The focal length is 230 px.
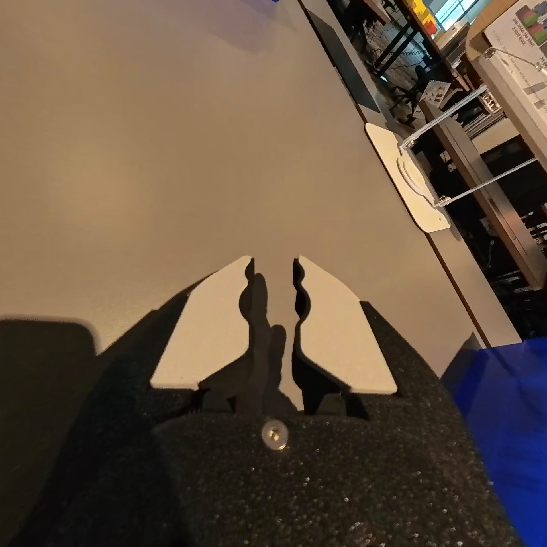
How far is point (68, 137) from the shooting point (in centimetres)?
13.9

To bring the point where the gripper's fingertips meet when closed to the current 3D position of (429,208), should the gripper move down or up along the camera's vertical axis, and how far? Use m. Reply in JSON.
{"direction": "up", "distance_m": 0.111}

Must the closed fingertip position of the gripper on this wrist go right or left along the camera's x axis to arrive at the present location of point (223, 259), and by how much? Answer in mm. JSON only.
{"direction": "left", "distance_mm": 35}

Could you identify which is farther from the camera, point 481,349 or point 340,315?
point 481,349

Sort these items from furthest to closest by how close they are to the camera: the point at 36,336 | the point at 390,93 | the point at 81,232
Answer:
the point at 390,93
the point at 81,232
the point at 36,336

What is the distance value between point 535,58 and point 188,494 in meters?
0.60

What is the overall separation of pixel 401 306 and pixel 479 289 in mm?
277

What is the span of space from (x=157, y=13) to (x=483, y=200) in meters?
1.61

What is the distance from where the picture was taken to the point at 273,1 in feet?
1.31

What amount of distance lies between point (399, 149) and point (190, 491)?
0.57 metres

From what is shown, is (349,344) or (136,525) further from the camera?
(349,344)

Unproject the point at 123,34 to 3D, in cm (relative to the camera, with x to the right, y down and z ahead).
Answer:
(-12.5, -20.0, 19.1)

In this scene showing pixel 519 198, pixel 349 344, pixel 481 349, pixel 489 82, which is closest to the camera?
pixel 349 344

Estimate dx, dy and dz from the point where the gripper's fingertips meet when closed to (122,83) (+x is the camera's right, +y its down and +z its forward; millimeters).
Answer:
(-114, -133, 30)

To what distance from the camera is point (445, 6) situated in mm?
4541

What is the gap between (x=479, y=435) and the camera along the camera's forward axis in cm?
18.7

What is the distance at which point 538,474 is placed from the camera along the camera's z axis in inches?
5.42

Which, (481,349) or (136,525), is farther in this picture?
(481,349)

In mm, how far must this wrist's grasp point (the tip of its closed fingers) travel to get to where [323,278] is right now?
47

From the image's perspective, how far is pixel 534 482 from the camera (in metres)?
0.14

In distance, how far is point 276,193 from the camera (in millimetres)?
221

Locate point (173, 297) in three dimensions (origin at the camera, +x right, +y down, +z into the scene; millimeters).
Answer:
(-60, 15, 137)

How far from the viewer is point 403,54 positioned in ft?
14.12

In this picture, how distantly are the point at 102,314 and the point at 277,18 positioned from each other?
52.7 centimetres

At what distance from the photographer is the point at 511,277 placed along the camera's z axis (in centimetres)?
136.2

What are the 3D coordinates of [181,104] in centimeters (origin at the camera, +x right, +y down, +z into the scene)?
(-8.0, -14.6, 19.8)

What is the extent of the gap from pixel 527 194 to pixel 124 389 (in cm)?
329.8
